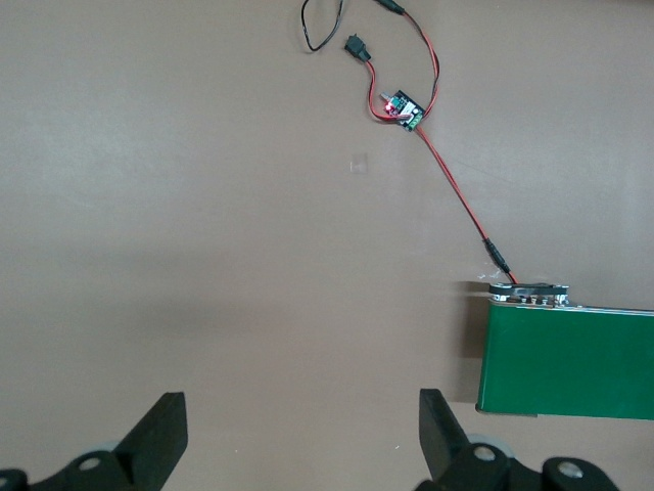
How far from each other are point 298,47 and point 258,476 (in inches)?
25.22

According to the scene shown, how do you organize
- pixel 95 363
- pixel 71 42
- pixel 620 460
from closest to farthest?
1. pixel 71 42
2. pixel 95 363
3. pixel 620 460

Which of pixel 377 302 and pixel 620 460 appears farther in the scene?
pixel 620 460

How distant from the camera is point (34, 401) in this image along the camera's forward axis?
0.590m

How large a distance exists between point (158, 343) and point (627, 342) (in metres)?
0.658

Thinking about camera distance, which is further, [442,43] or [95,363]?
[95,363]

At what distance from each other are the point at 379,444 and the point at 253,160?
0.472m

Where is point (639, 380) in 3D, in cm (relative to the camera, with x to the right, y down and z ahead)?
(42.0, 17.7, 53.4)

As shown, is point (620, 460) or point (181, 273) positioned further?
point (620, 460)

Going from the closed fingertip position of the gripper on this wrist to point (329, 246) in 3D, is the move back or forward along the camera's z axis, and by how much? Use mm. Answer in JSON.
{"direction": "forward", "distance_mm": 413}

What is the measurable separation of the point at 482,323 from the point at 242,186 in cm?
41.0

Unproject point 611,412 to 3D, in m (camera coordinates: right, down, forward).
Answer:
(0.385, 0.223, 0.537)

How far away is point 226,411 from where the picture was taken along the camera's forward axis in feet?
1.972

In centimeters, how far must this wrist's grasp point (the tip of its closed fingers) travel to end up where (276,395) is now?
47.0

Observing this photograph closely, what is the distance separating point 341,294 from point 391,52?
0.348m

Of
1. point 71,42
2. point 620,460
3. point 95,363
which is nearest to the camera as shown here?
point 71,42

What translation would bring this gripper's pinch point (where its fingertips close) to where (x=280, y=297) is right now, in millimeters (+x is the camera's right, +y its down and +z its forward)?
(-63, 7, 420)

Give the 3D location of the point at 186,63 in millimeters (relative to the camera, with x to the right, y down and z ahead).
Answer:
(-198, -257, 542)

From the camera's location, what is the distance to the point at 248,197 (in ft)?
1.857

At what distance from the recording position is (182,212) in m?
0.565

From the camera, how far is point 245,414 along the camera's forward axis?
1.978 feet

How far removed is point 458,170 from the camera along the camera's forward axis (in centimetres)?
56.9

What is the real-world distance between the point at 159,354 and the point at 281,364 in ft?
0.596

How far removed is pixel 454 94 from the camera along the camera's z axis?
0.557 m

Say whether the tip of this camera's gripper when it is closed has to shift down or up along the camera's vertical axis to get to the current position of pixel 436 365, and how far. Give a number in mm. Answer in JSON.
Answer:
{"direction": "down", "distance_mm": 114}

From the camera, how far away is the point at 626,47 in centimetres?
55.7

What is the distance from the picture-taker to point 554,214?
58.0 cm
